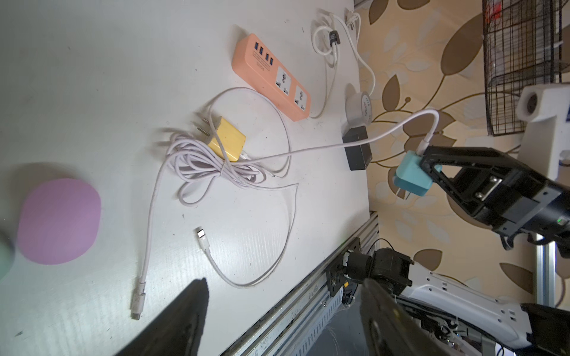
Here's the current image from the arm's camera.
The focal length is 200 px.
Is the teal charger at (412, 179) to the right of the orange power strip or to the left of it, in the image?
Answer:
Right.
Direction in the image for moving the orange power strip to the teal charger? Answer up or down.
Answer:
Down.
